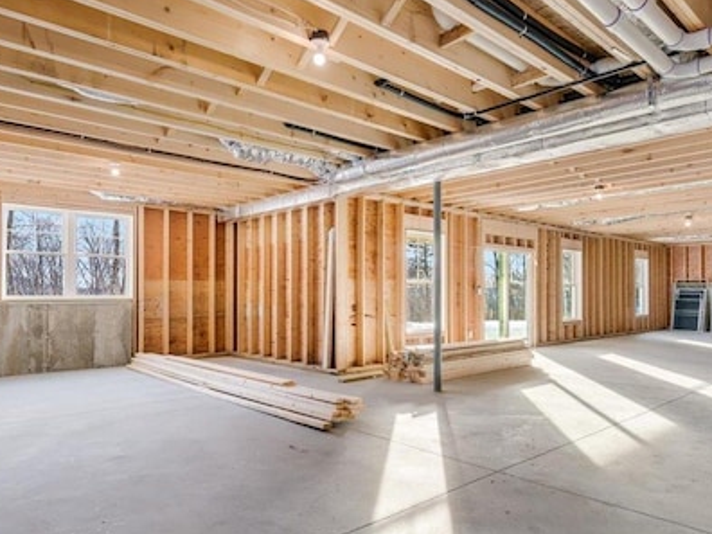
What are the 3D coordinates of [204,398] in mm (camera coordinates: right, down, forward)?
(-1665, 1456, 5622)

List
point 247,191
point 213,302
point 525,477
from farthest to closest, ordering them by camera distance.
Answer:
point 213,302
point 247,191
point 525,477

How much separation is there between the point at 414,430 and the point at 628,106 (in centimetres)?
294

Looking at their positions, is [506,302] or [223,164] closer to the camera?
[223,164]

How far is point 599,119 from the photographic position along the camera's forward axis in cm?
384

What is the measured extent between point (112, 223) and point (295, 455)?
7.02 meters

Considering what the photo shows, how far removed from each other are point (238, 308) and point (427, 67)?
6.52 metres

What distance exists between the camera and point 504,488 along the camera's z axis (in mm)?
2885

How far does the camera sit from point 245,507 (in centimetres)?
272

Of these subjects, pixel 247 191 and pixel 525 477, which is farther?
pixel 247 191

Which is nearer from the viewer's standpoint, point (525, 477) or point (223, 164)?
point (525, 477)

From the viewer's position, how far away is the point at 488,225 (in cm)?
945

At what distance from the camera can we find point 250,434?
416 centimetres

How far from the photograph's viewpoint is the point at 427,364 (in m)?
6.39

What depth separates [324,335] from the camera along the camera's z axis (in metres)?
7.44

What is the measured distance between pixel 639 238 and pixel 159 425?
12.8m

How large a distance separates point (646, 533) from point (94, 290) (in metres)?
9.07

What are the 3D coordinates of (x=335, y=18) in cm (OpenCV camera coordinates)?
(-12, -149, 317)

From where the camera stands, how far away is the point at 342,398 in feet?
14.6

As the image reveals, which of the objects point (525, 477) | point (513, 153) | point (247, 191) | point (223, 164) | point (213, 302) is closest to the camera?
point (525, 477)

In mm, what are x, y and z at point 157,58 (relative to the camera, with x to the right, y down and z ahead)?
(-1270, -1331, 3404)

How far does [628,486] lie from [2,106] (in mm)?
5339

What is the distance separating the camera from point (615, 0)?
2.57 meters
